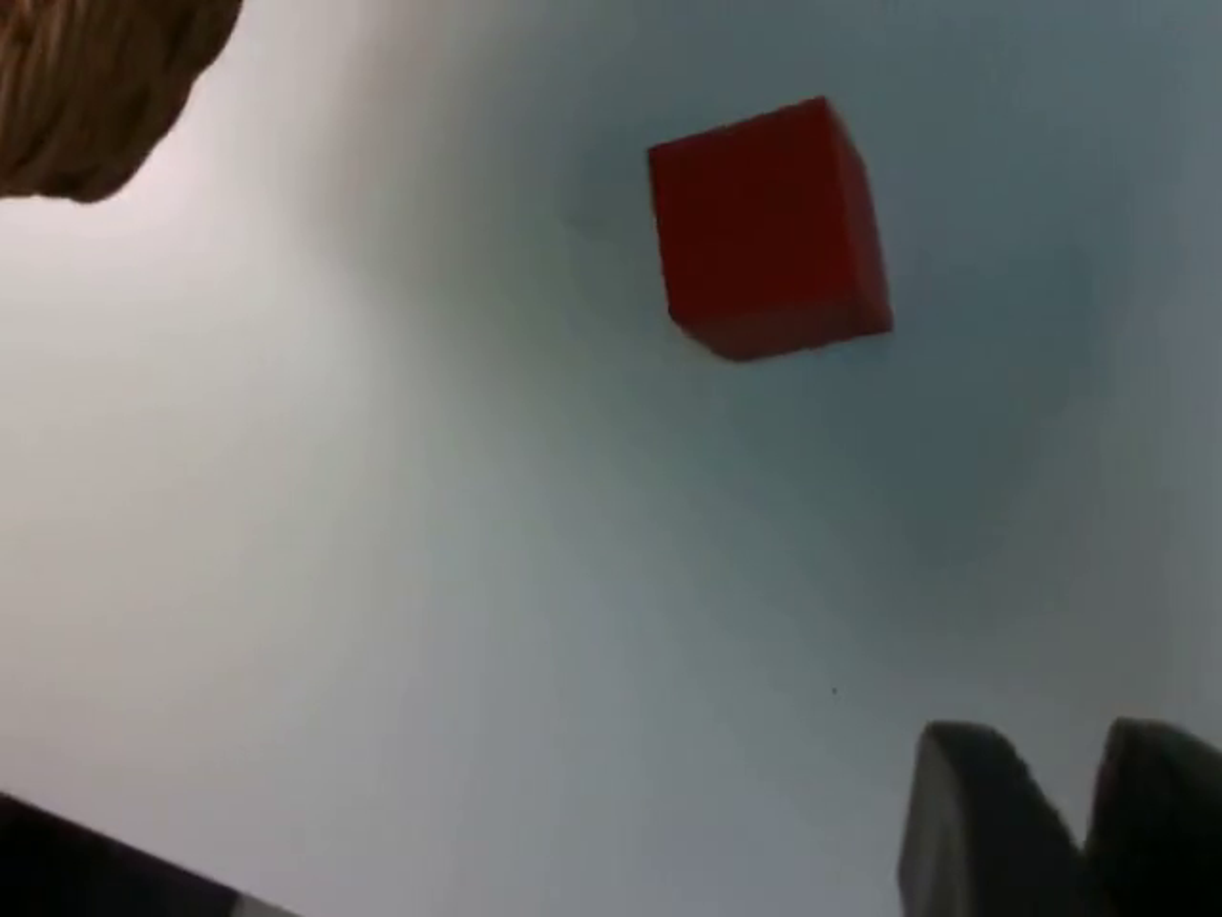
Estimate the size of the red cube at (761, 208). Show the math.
Actual size ≈ 6.6 cm
Edges: (744, 122), (790, 352)
Size in pixels = √((790 - 744)² + (352 - 122)²) = 235 px
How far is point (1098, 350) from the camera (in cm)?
30.6
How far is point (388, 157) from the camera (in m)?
0.408
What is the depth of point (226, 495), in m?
0.421
